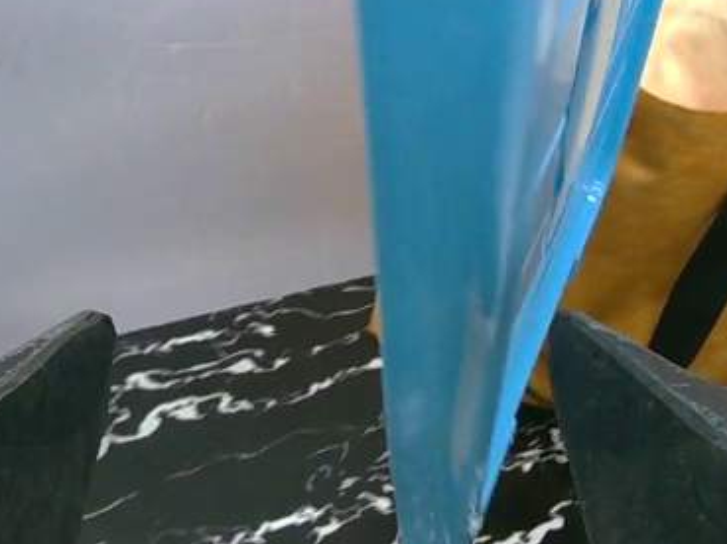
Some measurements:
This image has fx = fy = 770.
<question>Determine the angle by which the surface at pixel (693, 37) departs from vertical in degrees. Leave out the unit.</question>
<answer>1</answer>
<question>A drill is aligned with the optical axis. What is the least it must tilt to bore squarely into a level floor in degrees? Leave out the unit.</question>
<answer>56</answer>
